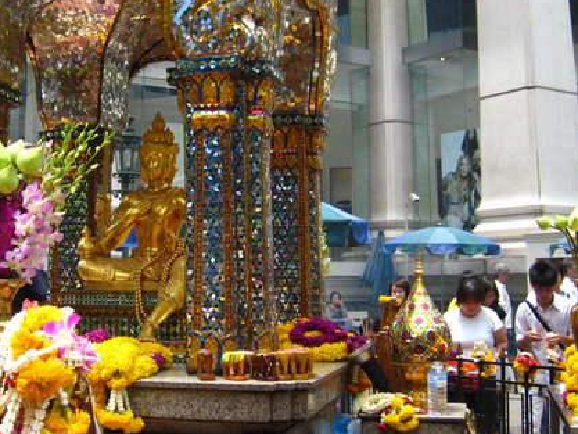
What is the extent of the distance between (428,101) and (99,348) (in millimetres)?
16619

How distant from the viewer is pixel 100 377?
16.8 feet

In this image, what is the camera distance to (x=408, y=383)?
6574mm

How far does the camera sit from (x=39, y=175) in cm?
442

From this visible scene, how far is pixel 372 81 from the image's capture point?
21389 mm

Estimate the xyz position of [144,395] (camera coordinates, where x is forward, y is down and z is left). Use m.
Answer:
(5.23, 1.09, 0.88)

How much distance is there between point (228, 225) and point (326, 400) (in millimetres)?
1464

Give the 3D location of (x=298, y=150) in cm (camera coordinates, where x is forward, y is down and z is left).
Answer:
(825, -64, -9)

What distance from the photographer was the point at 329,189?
68.4ft

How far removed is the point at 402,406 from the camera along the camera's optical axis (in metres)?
6.05

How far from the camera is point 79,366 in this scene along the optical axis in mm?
3417

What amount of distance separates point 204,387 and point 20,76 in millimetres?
3402

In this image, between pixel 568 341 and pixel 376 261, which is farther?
pixel 376 261

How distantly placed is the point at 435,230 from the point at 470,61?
6.45 m

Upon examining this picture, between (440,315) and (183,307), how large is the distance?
1.97 meters

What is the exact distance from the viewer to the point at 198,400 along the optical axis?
16.9 feet

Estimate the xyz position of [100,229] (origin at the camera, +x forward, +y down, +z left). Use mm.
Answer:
(7293, 110, 1617)

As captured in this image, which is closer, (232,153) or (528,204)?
(232,153)

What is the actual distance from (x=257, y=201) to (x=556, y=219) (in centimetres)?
280

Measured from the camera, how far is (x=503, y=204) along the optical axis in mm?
16752

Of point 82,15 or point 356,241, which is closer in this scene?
point 82,15

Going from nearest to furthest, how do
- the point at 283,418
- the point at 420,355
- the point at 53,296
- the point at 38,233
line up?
the point at 38,233 < the point at 283,418 < the point at 420,355 < the point at 53,296

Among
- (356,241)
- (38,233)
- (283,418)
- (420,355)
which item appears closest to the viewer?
(38,233)
